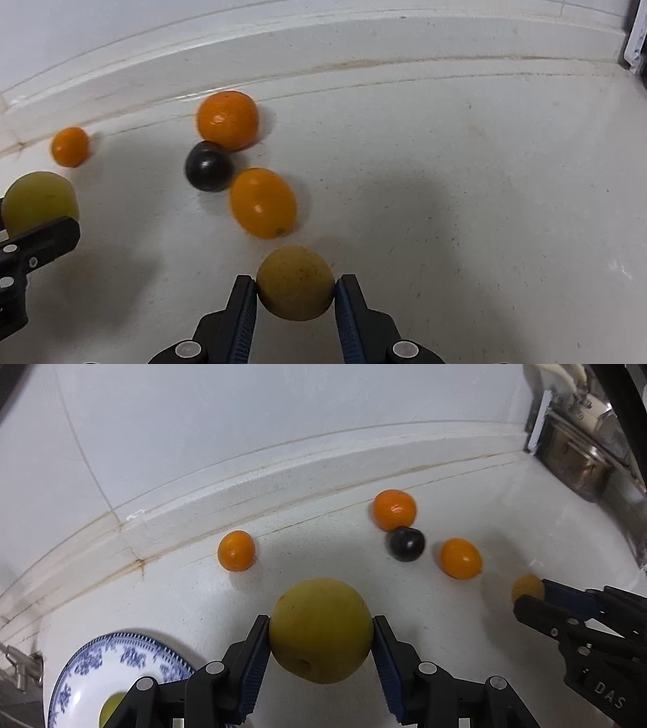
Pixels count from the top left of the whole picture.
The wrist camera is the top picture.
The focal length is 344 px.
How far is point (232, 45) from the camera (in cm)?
24.6
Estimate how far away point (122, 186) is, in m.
0.214
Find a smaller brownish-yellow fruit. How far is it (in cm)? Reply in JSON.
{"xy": [296, 283], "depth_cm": 11.4}
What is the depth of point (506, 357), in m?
0.118
